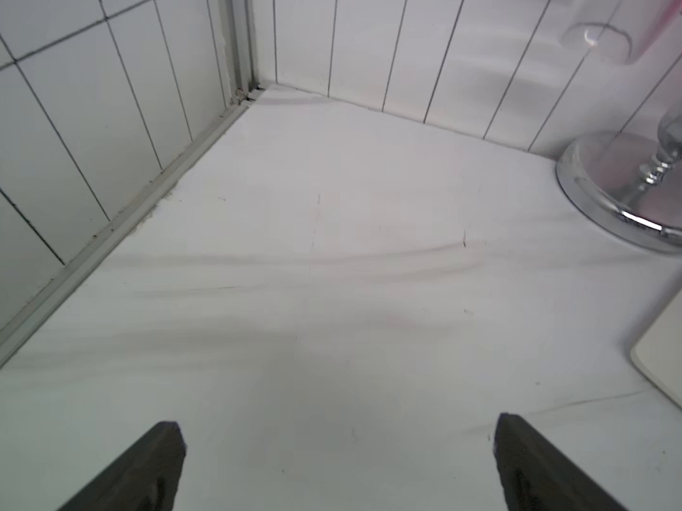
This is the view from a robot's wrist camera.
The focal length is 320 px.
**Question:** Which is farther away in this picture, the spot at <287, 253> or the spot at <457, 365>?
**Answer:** spot at <287, 253>

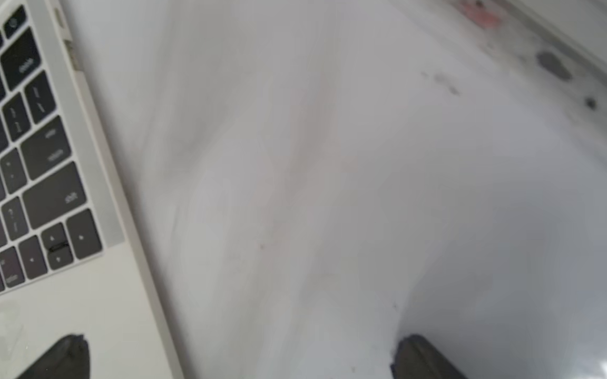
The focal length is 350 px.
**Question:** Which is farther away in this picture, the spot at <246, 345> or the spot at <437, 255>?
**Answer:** spot at <246, 345>

